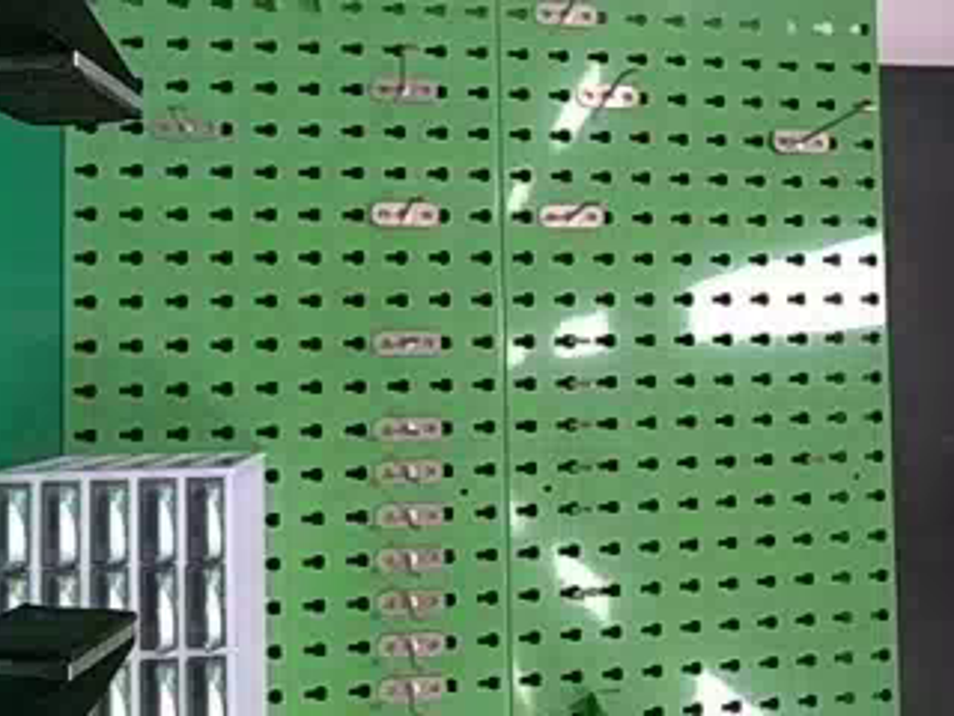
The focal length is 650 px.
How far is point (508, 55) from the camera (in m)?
0.78
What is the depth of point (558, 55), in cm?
80.2
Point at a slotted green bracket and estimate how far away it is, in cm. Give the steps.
Location: (651, 386)
Edges: (67, 358), (883, 358)
Size in pixels = 883 - 67 = 816 px
True size ≈ 98.1 cm
Depth = focal length × true size / size in pixels = 650 × 98.1 / 816 = 78.1 cm
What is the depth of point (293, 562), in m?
0.73
